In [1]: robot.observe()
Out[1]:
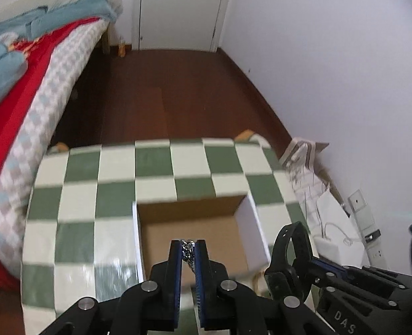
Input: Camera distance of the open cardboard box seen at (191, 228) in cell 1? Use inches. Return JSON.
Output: {"result_in": 13}
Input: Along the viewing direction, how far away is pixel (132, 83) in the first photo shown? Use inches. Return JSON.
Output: {"result_in": 55}
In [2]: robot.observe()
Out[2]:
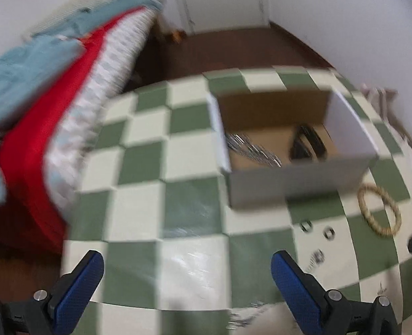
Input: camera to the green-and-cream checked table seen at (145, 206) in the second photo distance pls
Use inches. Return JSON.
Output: {"result_in": 10}
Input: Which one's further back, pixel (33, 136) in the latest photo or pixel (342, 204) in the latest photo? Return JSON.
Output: {"result": "pixel (33, 136) in the latest photo"}
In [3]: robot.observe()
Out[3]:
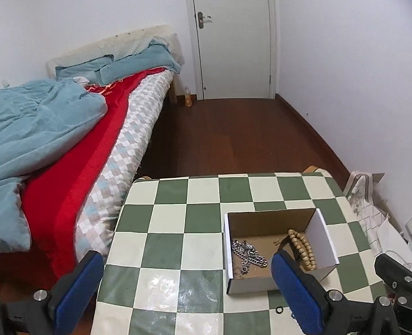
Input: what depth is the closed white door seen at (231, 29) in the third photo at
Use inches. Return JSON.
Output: {"result_in": 71}
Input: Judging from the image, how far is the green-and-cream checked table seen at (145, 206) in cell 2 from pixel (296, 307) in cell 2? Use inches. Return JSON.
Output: {"result_in": 8}
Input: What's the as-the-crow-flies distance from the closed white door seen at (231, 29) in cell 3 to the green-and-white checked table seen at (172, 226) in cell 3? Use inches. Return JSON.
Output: {"result_in": 85}
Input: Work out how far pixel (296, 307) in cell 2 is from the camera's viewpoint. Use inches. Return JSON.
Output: {"result_in": 3}
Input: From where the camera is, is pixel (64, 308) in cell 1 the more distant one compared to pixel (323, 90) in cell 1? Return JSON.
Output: {"result": false}
